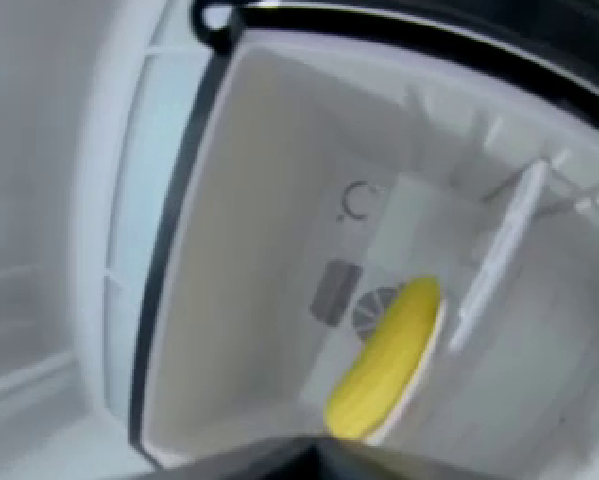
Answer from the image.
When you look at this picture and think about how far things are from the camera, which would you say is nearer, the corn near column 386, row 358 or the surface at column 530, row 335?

That's the corn near column 386, row 358.

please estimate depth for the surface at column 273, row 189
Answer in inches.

It's 10.0 inches away.

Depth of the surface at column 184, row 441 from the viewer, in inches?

I'd say 9.5 inches.

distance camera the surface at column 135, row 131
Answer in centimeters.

Close to 118.1 centimeters.

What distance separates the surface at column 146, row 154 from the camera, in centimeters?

Around 115.3 centimeters.

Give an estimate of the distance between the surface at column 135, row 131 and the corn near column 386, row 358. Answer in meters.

I'd say 1.397 meters.

